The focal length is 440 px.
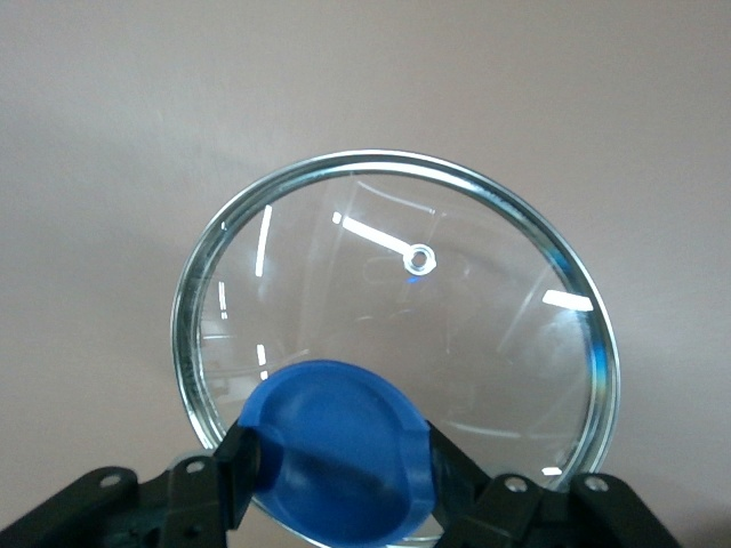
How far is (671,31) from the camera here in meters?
0.316

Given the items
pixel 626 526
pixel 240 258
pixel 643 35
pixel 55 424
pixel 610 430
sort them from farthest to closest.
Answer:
pixel 55 424 → pixel 643 35 → pixel 240 258 → pixel 610 430 → pixel 626 526

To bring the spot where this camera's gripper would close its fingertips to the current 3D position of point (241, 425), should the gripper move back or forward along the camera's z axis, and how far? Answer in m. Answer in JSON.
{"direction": "back", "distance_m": 0.021}

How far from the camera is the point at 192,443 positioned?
1.111 ft

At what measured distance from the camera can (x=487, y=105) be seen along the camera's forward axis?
319mm

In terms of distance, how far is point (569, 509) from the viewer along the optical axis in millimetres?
100

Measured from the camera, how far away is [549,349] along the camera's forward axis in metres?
0.313

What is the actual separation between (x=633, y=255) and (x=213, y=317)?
30.6 cm

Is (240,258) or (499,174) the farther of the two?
(499,174)

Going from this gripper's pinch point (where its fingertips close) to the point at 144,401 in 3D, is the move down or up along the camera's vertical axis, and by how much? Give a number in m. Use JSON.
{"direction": "down", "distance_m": 0.031}

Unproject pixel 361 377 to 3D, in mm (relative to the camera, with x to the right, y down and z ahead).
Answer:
(-2, 30, 137)

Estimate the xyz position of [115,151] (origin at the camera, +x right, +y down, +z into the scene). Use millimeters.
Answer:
(-184, -93, 320)

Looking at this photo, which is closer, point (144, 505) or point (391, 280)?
point (144, 505)

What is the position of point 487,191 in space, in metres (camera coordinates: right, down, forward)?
(0.046, -0.034, 0.174)

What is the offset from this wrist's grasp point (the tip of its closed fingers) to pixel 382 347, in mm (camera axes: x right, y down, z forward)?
(20, -12, 162)

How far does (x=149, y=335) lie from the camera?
0.331 meters

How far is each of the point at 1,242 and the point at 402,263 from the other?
0.296 metres

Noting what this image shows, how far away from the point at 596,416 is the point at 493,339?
137 mm

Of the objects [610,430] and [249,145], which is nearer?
[610,430]

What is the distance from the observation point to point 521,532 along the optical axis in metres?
0.092

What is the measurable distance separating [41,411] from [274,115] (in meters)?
0.286

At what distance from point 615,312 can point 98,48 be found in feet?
1.394

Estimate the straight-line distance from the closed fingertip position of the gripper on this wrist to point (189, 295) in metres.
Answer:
0.088

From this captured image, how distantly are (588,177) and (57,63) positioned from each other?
393mm

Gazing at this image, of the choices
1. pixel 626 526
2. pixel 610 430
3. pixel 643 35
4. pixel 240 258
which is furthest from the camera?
pixel 643 35

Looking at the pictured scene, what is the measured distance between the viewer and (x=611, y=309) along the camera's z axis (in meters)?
0.333

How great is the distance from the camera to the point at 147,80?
1.036 ft
